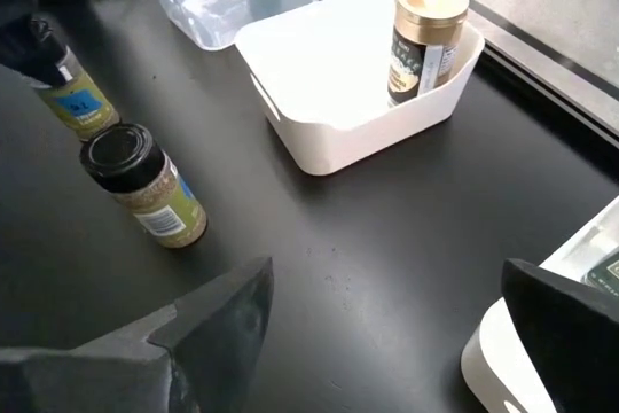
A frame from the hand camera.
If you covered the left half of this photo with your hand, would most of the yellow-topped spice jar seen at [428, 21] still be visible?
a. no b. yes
b

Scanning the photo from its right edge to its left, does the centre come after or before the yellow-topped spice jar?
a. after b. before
a

